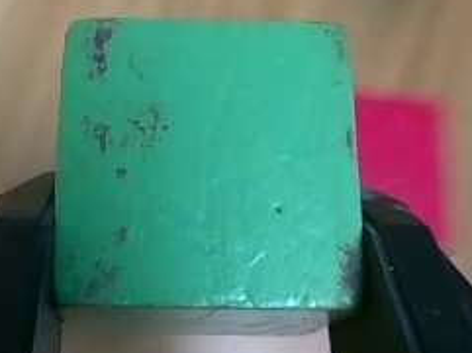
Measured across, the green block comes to 4.0 cm.
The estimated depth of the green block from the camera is 10.1 cm.
